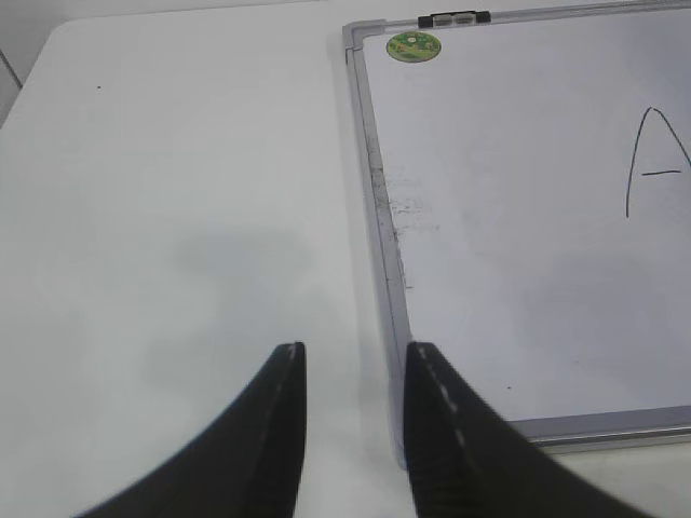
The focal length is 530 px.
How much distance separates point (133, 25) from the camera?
0.625 meters

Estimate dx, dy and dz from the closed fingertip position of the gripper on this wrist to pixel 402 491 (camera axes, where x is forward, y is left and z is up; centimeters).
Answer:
(16.0, -2.8, -10.0)

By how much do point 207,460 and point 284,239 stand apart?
0.330 m

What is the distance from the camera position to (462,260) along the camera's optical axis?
37.6cm

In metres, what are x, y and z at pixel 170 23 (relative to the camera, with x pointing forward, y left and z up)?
(0.624, 0.204, 0.254)

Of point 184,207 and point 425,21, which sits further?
point 425,21

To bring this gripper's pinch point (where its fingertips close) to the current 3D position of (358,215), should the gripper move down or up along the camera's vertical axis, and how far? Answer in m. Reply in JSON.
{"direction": "up", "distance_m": 0.052}

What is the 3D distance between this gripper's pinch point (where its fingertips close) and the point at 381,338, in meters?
0.223

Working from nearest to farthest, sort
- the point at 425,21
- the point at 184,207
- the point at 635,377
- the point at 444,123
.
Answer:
the point at 635,377, the point at 184,207, the point at 444,123, the point at 425,21

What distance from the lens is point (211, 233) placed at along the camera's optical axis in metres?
0.408

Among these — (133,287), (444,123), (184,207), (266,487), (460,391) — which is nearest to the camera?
(266,487)

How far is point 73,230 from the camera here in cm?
41.8

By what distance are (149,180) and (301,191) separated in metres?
0.132

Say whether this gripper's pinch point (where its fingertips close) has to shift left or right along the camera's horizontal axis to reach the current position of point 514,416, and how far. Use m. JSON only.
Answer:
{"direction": "right", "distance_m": 0.093}

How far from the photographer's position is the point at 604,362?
320 millimetres

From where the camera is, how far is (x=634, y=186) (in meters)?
0.411

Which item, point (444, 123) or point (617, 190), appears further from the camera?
point (444, 123)

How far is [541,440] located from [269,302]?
186 millimetres

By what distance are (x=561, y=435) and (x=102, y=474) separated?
0.831ft

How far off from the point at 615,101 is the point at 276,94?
0.312 meters

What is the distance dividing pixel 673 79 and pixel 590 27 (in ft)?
0.357

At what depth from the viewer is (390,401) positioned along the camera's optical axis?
31.2 centimetres

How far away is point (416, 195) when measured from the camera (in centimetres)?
42.0

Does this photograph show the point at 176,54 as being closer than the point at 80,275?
No

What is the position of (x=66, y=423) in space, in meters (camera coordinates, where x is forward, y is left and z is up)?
(0.316, 0.164, -0.108)

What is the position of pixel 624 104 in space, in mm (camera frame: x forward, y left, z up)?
(476, -248, 122)

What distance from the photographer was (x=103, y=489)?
29.1 centimetres
